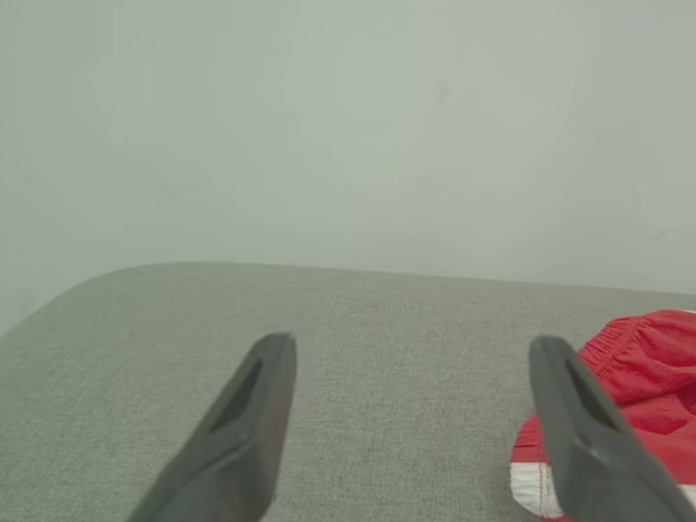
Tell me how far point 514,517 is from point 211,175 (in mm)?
549

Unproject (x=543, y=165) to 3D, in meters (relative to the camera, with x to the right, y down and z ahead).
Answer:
(0.218, -0.106, 0.652)

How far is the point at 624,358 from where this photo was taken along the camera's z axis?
31.4cm

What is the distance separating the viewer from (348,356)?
1.232 feet

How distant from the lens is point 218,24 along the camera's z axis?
0.644 meters

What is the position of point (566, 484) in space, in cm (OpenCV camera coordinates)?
(3.3, 3.3, 8.1)

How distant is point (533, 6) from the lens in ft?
1.974

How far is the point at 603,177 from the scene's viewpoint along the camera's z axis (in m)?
0.648

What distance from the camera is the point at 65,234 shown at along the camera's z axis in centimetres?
74.4

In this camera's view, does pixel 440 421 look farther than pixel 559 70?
No

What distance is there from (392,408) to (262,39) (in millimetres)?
463

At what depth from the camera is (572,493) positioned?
8.1cm

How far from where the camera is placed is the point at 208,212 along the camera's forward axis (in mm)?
714

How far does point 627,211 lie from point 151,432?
0.569 m

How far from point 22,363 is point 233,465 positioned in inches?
14.74

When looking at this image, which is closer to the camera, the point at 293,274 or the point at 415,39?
the point at 293,274

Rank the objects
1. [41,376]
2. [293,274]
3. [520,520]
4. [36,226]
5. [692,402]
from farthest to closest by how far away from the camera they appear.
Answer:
[36,226] → [293,274] → [41,376] → [692,402] → [520,520]

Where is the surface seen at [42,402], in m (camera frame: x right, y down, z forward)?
(-0.180, 0.083, 0.345)

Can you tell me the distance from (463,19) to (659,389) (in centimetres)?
44.7

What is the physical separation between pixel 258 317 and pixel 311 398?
0.384ft

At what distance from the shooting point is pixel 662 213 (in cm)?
65.3

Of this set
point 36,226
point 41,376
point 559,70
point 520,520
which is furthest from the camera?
point 36,226

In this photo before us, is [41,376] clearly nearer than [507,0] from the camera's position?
Yes
